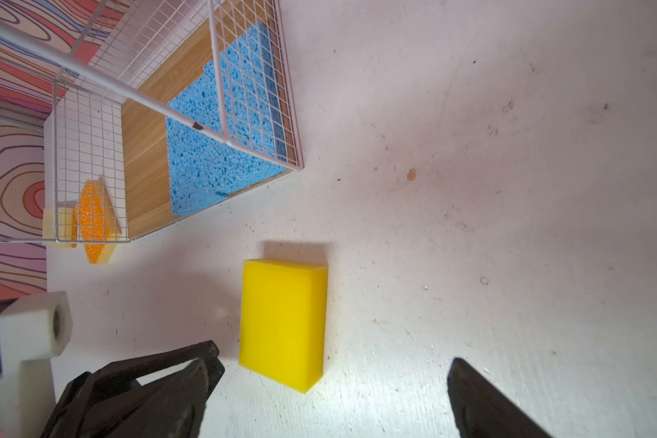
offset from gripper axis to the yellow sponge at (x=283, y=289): 1.1 inches to the left and 1.6 inches down.
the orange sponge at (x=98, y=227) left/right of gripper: Left.
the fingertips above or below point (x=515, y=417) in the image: Above.
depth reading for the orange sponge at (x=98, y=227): 15.2 inches.
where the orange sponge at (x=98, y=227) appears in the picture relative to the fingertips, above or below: Above.
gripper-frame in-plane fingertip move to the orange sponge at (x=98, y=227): 13.1 inches to the left and 3.4 inches down.
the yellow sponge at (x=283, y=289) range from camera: 7.7 inches.
